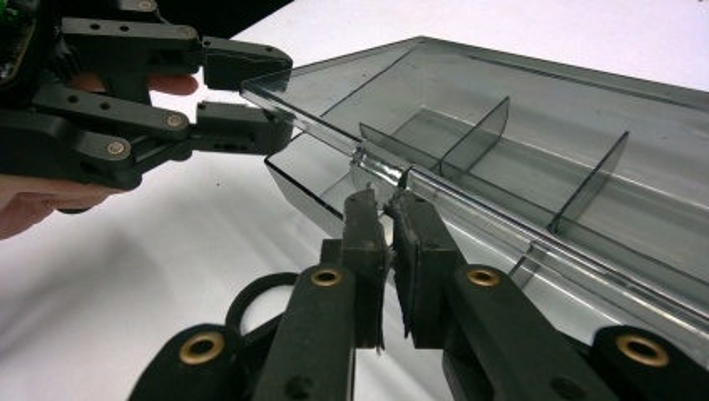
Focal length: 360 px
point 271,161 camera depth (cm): 18.4
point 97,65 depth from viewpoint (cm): 15.5
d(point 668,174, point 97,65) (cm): 25.8
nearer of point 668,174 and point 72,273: point 668,174
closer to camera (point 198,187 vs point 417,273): point 417,273
